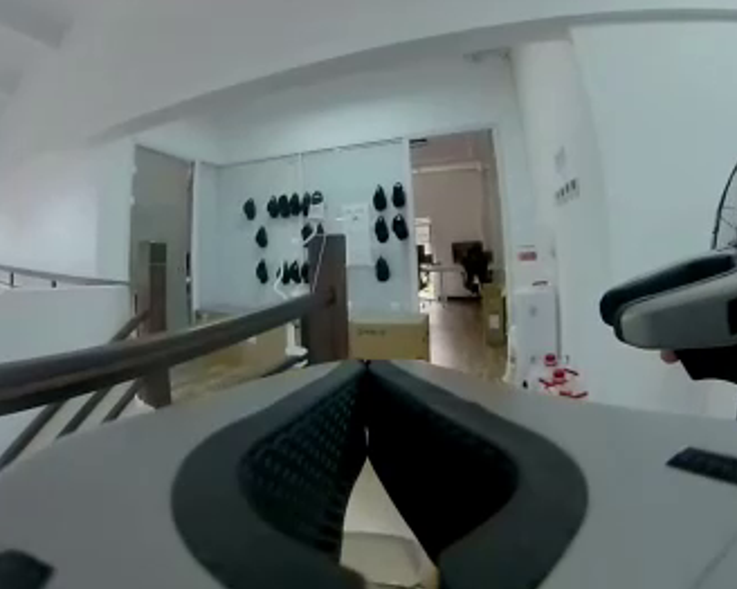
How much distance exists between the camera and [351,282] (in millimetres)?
3502

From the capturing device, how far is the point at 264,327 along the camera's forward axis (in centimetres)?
107.7

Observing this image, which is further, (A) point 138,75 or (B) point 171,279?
(B) point 171,279

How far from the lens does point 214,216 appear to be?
385.0 cm

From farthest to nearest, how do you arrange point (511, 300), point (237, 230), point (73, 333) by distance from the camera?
point (237, 230)
point (511, 300)
point (73, 333)

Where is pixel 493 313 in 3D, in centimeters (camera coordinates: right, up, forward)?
(139.3, -25.0, 378.8)

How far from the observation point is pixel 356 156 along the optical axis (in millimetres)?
3299

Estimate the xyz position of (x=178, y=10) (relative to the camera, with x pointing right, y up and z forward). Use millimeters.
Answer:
(-1326, 1847, 1560)

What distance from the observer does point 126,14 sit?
68.44 inches

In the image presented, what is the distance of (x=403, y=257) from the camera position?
330.0 centimetres

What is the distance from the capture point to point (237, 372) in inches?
129.99

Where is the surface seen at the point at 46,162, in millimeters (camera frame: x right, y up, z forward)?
(-3408, 1136, 2531)

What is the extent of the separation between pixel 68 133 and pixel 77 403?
221.8 centimetres

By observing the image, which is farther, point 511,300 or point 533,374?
point 511,300

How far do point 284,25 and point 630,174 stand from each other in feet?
5.844

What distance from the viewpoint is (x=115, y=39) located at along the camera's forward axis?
1.799m

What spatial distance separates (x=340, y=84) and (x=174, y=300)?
3.039 m

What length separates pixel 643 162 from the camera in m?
1.040

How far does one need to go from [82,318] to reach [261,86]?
5.666ft

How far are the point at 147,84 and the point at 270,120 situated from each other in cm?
193.6

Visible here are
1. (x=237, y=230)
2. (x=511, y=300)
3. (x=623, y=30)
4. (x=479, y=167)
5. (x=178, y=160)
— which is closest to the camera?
(x=623, y=30)

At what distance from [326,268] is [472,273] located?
4742 millimetres

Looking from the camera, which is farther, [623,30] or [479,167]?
[479,167]
